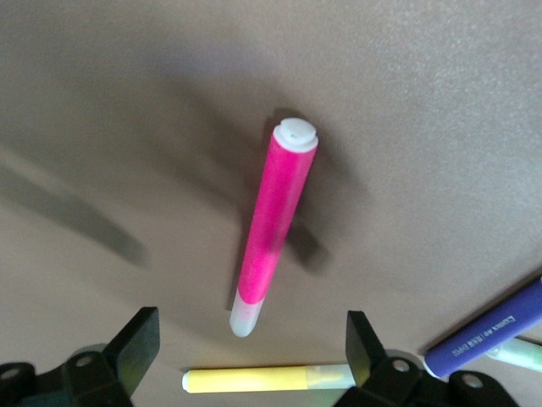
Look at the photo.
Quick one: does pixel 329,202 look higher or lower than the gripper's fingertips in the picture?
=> higher
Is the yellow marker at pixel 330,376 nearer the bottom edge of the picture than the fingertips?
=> yes
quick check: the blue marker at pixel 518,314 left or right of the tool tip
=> right
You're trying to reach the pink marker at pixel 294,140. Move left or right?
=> right
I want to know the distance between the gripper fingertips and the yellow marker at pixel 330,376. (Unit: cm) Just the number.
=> 10
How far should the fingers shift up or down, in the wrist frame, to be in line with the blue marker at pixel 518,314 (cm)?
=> up: 1
